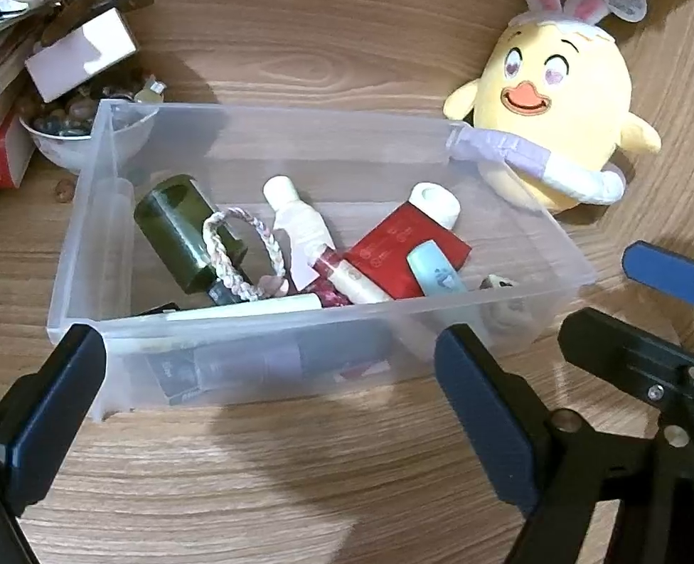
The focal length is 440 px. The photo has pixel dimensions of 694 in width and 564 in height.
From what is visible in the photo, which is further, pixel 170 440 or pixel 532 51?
pixel 532 51

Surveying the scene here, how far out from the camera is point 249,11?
0.29 meters

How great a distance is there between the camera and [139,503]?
0.15 metres

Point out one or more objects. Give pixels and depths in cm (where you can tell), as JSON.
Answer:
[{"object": "braided bracelet", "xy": [232, 258]}, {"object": "clear plastic bin", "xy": [566, 247]}, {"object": "red packet", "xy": [406, 247], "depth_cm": 26.5}, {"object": "small bowl", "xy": [74, 145], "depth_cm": 22.4}, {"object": "dark green bottle", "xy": [175, 222], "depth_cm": 19.8}]

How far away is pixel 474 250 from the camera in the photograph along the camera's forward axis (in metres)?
0.31

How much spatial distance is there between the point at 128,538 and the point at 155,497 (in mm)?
23

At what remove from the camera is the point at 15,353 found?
17.4 cm

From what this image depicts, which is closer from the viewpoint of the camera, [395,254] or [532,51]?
[395,254]

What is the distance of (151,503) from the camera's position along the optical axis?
0.16 meters

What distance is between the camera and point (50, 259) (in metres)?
0.22

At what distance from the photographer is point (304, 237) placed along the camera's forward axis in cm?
26.5

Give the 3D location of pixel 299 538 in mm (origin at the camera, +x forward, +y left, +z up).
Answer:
(165, 15, -111)

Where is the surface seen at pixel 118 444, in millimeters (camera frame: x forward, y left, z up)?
(168, 97, -77)

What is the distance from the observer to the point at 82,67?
21.3cm

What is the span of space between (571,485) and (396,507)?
14.1 centimetres

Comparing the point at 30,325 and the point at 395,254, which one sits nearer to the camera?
the point at 30,325

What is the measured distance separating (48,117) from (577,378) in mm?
387

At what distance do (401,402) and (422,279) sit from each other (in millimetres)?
68
